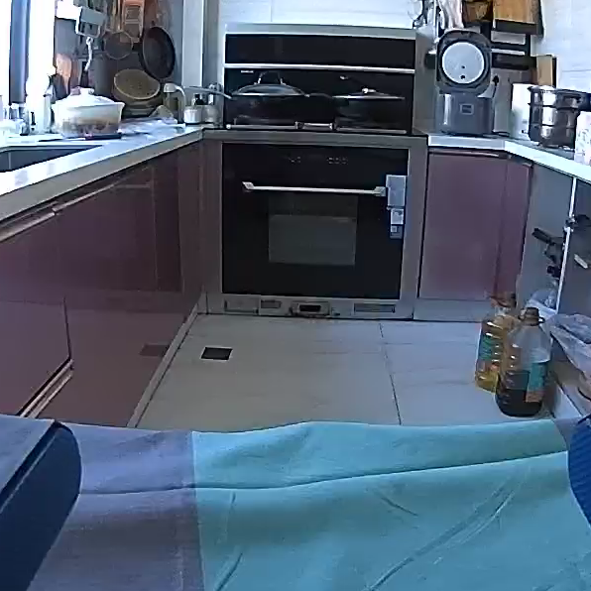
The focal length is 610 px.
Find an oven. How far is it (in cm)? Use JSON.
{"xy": [318, 220], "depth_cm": 252.5}
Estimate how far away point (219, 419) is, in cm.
178.0
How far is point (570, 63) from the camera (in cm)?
241.0
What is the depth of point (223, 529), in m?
0.323
